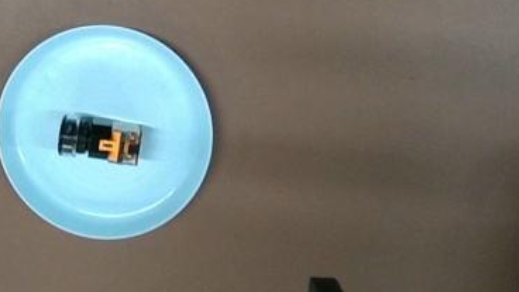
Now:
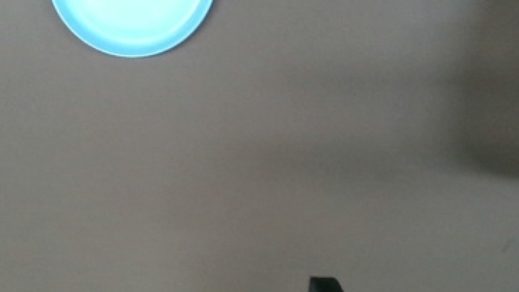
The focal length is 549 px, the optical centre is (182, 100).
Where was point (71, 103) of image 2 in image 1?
[22, 281]
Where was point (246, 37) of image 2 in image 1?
[244, 218]
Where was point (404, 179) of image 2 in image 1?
out of view
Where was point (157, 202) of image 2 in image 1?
out of view
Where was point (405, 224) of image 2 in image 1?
out of view
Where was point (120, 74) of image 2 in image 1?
[85, 251]
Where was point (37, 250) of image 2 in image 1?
out of view
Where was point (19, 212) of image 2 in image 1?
out of view
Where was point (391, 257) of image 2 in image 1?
out of view
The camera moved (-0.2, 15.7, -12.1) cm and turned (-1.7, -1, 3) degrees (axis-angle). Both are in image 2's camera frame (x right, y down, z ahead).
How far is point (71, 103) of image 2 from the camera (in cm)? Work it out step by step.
In image 1: (22, 281)
Lens distortion: small
With the camera's turn undone = (22, 281) rotated by (1.7, 1, -3) degrees = (43, 270)
Disparity in y = 270 - 103 = 167 px
Pixels from centre = 270 - 100 = 170 px
Depth = (focal length · move down - pixels from centre · move ahead) / disparity = (549 · 15.7 - 170 · (-12.1)) / 167 = (8619.3 - (-2057)) / 167 = 10676.3 / 167 = 63.9 cm
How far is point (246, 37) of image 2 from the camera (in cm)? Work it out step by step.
In image 1: (244, 218)
Lens distortion: small
With the camera's turn undone = (244, 218) rotated by (1.7, 1, -3) degrees = (259, 198)
Disparity in y = 198 - 37 = 161 px
Pixels from centre = 198 - 100 = 98 px
Depth = (focal length · move down - pixels from centre · move ahead) / disparity = (549 · 15.7 - 98 · (-12.1)) / 161 = (8619.3 - (-1185.8)) / 161 = 9805.1 / 161 = 60.9 cm
